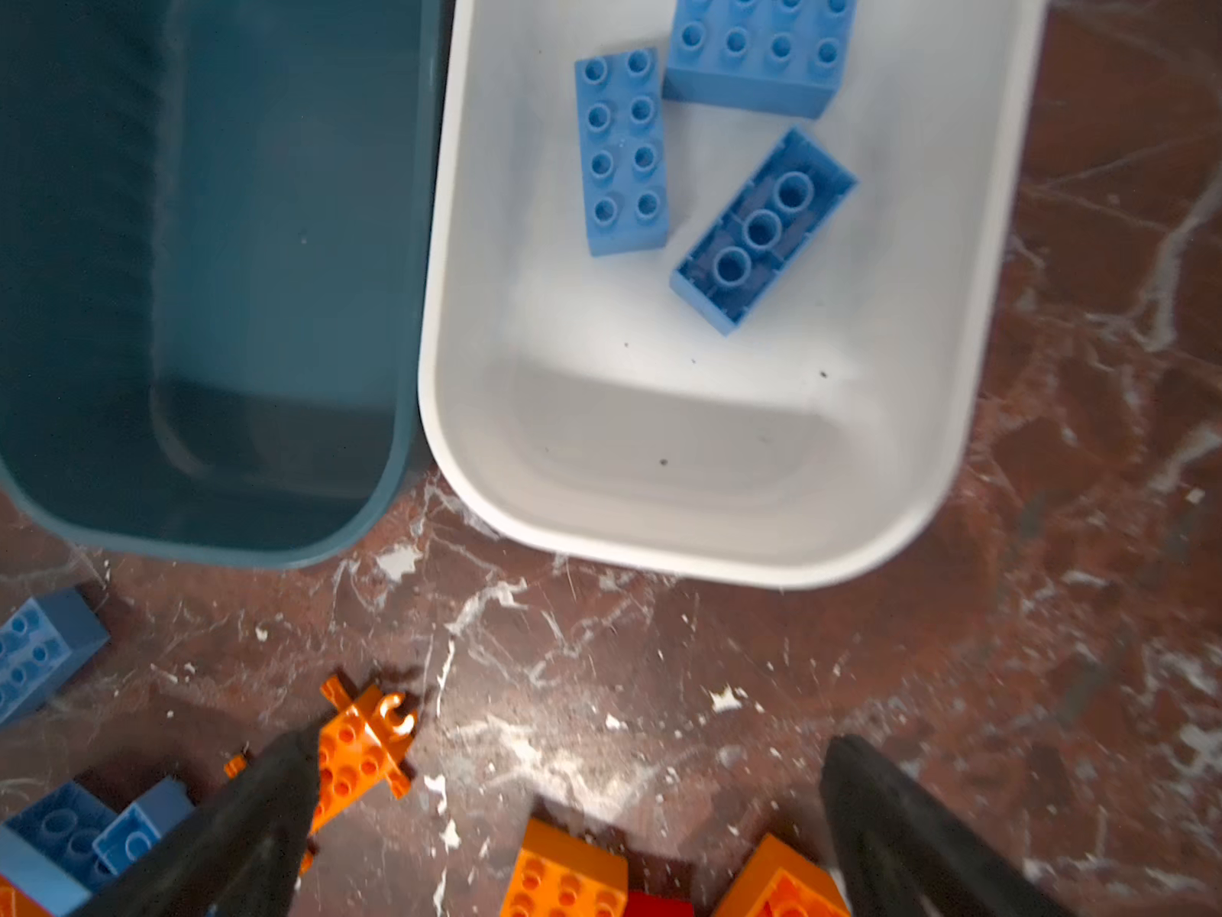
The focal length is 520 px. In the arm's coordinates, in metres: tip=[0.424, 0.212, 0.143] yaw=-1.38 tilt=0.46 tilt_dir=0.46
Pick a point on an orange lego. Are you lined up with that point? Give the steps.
Orange lego: at (569, 880)
Going straight down, the gripper lands at: (597, 573)
Gap right in the picture ≈ -0.011 m
Gap up in the picture ≈ -0.117 m
Picture right, in the arm's axes = (cos(yaw), sin(yaw)) = (cos(-1.38), sin(-1.38)) = (0.190, -0.982)
Picture up, in the arm's axes = (-sin(yaw), cos(yaw)) = (0.982, 0.190)
Move = gap right × picture right + gap up × picture up = -0.011 × (0.190, -0.982) + (-0.117) × (0.982, 0.190) = (-0.117, -0.011) m
Goal = tip + move = (0.424, 0.212) + (-0.117, -0.011) = (0.307, 0.201) m
Length of the move = √((-0.117)² + (-0.011)²) = 0.118 m
Lined up (within 0.02 m)? 0.118 ≥ 0.02, so no
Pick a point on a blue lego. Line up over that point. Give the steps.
Blue lego: at (619, 119)
Going straight down, the gripper lands at: (597, 573)
Gap right in the picture ≈ 0.010 m
Gap up in the picture ≈ 0.168 m
Picture right, in the arm's axes = (cos(yaw), sin(yaw)) = (cos(-1.38), sin(-1.38)) = (0.190, -0.982)
Picture up, in the arm's axes = (-sin(yaw), cos(yaw)) = (0.982, 0.190)
Move = gap right × picture right + gap up × picture up = 0.010 × (0.190, -0.982) + 0.168 × (0.982, 0.190) = (0.167, 0.022) m
Goal = tip + move = (0.424, 0.212) + (0.167, 0.022) = (0.591, 0.234) m
Length of the move = √(0.167² + 0.022²) = 0.168 m
Already lined up (within 0.02 m)? 0.168 ≥ 0.02, so no
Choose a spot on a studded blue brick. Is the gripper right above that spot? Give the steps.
Studded blue brick: at (40, 851)
Going straight down, the gripper lands at: (597, 573)
Gap right in the picture ≈ -0.253 m
Gap up in the picture ≈ -0.118 m
Picture right, in the arm's axes = (cos(yaw), sin(yaw)) = (cos(-1.38), sin(-1.38)) = (0.190, -0.982)
Picture up, in the arm's axes = (-sin(yaw), cos(yaw)) = (0.982, 0.190)
Move = gap right × picture right + gap up × picture up = -0.253 × (0.190, -0.982) + (-0.118) × (0.982, 0.190) = (-0.164, 0.226) m
Goal = tip + move = (0.424, 0.212) + (-0.164, 0.226) = (0.260, 0.438) m
Length of the move = √((-0.164)² + 0.226²) = 0.279 m
Lined up (within 0.02 m)? 0.279 ≥ 0.02, so no
